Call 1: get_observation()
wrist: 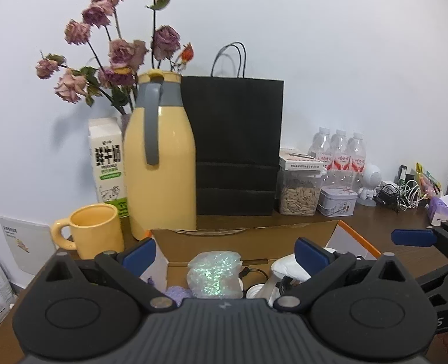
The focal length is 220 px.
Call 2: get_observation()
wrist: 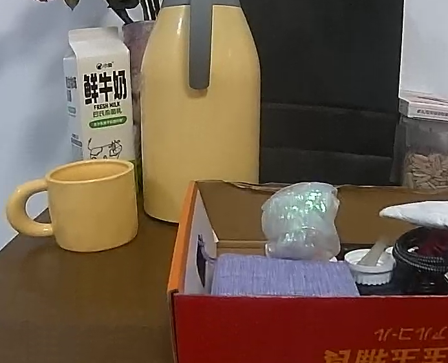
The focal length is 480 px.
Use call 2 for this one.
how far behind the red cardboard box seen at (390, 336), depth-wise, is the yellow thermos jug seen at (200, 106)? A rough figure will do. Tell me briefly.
About 25 centimeters further away.
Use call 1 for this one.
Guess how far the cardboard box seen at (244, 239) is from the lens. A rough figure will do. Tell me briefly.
The cardboard box seen at (244, 239) sits about 33 centimeters away.
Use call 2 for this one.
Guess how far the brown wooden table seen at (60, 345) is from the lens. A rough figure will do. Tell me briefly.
33 centimeters, roughly.
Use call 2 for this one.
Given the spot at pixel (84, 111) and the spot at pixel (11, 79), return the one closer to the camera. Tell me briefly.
The closer one is the spot at pixel (84, 111).
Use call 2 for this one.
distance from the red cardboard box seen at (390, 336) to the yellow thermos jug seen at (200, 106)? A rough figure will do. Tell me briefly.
Roughly 33 centimeters in a straight line.
